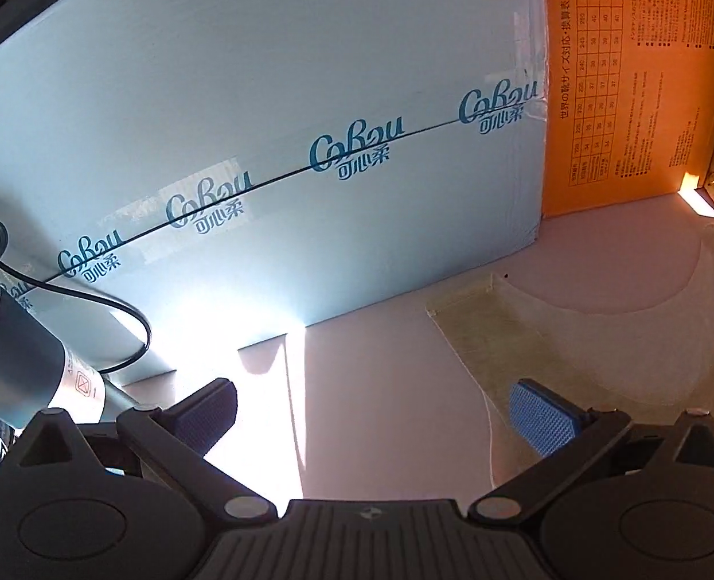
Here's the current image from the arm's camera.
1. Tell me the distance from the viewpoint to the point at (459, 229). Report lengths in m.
Approx. 0.300 meters
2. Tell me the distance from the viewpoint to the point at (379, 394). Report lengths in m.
Approx. 0.294 meters
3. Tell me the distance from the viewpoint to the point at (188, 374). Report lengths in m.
Approx. 0.342 meters
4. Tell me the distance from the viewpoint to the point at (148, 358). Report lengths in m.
Approx. 0.323 meters
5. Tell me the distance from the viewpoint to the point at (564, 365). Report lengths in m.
Approx. 0.269 meters
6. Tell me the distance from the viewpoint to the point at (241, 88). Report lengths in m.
Approx. 0.186 meters
